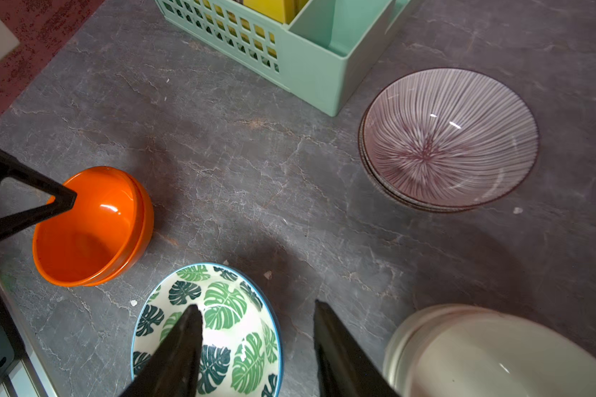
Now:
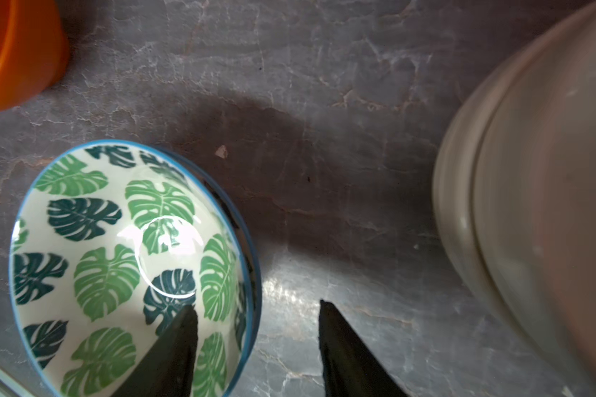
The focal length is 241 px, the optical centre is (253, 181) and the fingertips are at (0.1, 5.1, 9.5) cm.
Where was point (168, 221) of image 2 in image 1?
[226, 309]
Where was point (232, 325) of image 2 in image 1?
out of view
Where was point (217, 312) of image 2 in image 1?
[242, 387]
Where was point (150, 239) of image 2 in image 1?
[209, 317]
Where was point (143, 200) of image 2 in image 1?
[216, 292]
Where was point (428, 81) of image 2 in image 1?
[399, 286]
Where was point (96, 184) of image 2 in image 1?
[202, 278]
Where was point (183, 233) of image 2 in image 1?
[233, 321]
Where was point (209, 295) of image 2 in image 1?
[237, 372]
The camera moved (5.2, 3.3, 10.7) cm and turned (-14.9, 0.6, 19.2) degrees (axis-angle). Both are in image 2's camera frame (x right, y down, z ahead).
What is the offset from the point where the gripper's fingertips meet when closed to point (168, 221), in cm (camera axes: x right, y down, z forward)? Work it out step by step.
Match in image 1: (226, 309)
Lens distortion: small
Corrected for the turn = (226, 309) rotated by (14.9, -0.6, -19.2) degrees = (256, 240)
Shift in x = 256 - 168 = 88 px
Pixels from centre = 256 - 253 = 3 px
Depth = (focal length * move right - pixels from centre * move ahead) / shift = (241 * 5.2 - 3 * 10.7) / 88 = (1253.2 - 32.1) / 88 = 1221.1 / 88 = 13.9 cm
Right of the camera = (x - centre x) * depth / focal length = (168 - 253) * 13.9 / 241 = -4.9 cm
Down from the camera = (y - centre y) * depth / focal length = (221 - 181) * 13.9 / 241 = 2.3 cm
From the fingertips = (right, down, depth) - fingertips = (-4.9, 2.3, 13.9) - (0.1, 5.1, 9.5) = (-5.0, -2.8, 4.4) cm
Would closing now pinch that exact spot? no
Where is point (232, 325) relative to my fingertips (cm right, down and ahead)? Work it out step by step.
Match in image 1: out of view, so can't triangulate
Estimated depth ~ 10.5 cm
Right of the camera ~ -0.9 cm
Down from the camera ~ 5.9 cm
From the fingertips = (right, down, depth) - fingertips = (-0.9, 5.9, 10.5) - (0.1, 5.1, 9.5) = (-1.0, 0.8, 1.0) cm
Would closing now pinch that exact spot? maybe
